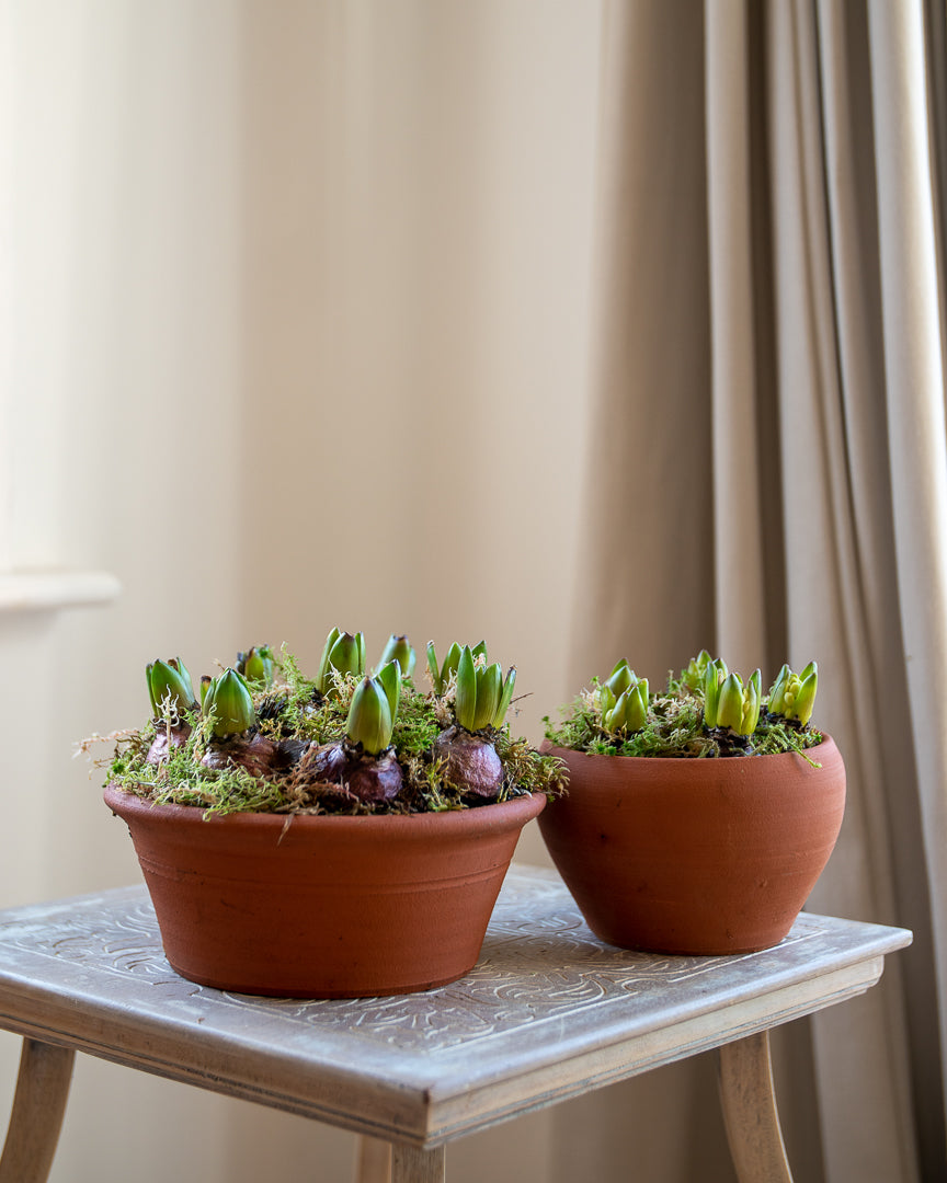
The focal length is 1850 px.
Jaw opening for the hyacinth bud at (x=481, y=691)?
0.04 metres

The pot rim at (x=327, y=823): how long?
0.29 metres

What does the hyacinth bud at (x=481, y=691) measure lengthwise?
0.06 metres

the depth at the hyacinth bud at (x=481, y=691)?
1.30 metres

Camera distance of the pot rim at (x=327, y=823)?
1.22 metres

